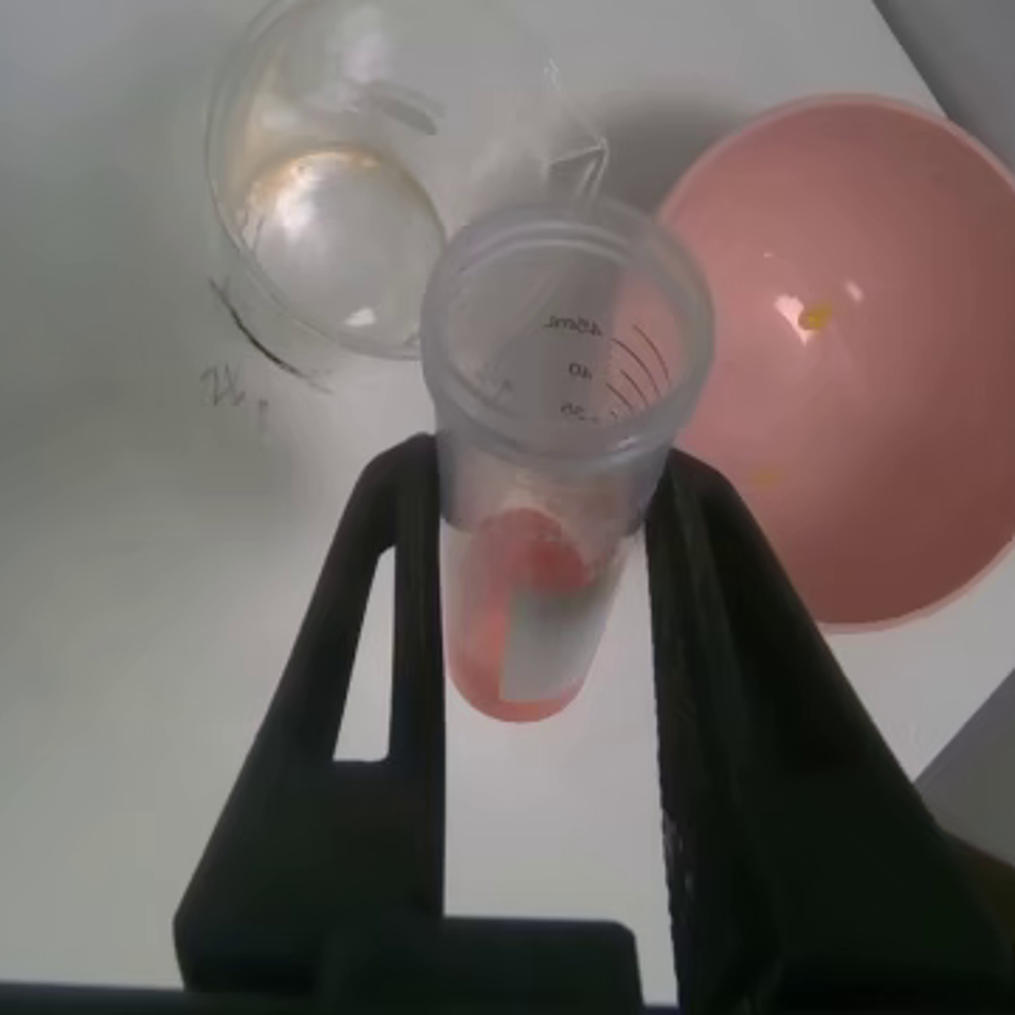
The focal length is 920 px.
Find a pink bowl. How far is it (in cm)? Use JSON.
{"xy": [886, 396], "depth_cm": 31.2}
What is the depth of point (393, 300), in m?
0.290
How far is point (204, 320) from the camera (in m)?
0.277
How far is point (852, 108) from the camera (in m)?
0.248
